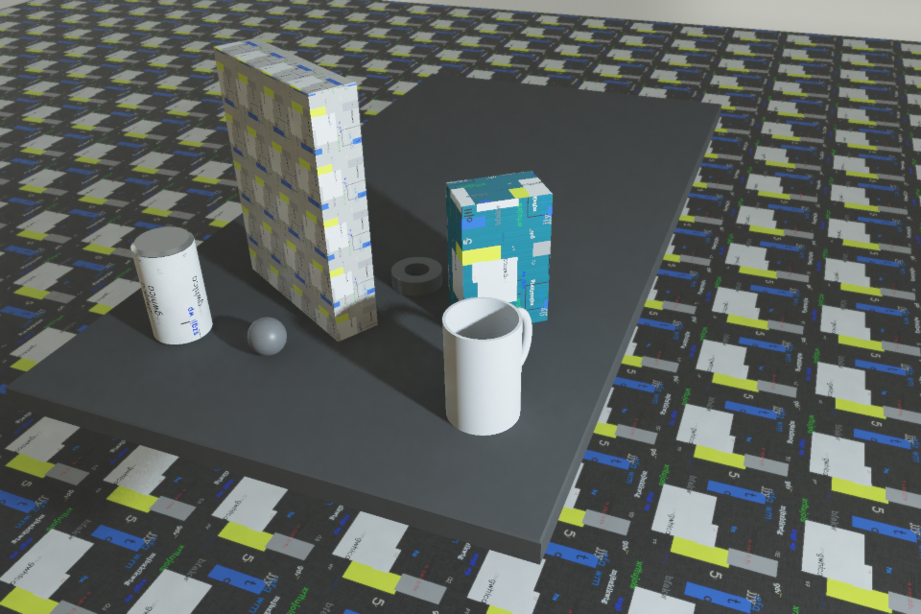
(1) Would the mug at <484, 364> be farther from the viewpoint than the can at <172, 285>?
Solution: no
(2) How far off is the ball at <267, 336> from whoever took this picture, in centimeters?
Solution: 91.0 cm
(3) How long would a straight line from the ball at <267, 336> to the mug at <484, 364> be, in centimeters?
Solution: 27.1 cm
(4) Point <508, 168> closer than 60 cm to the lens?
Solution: no
